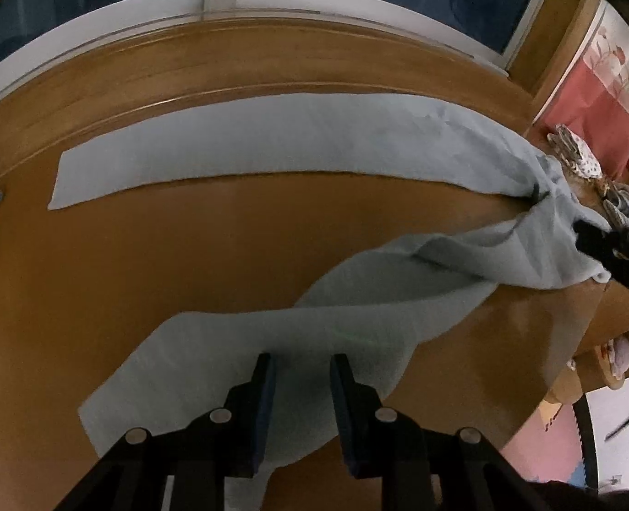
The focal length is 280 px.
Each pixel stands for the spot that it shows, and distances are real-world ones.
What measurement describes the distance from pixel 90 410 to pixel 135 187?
0.503 ft

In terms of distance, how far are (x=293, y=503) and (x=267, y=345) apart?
3.28 inches

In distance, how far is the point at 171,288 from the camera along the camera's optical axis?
14.3 centimetres

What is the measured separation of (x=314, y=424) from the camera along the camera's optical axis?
4.58 inches

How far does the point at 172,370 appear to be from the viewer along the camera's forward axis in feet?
0.378

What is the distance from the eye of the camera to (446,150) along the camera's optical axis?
256 millimetres

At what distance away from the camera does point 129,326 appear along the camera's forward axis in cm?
12.7

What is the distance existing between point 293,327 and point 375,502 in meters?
0.105

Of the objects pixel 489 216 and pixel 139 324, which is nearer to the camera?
pixel 139 324

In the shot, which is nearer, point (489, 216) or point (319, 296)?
point (319, 296)

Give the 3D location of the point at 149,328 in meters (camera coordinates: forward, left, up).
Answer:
(0.129, 0.089, -0.037)

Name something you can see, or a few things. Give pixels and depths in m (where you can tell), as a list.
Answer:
- pale trousers [292, 165]
- wooden platform [127, 271]: 0.142 m

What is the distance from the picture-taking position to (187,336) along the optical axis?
12.3 cm

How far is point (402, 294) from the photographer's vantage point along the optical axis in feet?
0.515

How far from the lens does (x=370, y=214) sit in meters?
0.196

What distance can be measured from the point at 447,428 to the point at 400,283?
93mm

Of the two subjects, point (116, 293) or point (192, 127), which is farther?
point (192, 127)

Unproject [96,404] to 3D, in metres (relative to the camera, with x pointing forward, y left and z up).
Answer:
(0.097, 0.113, -0.073)
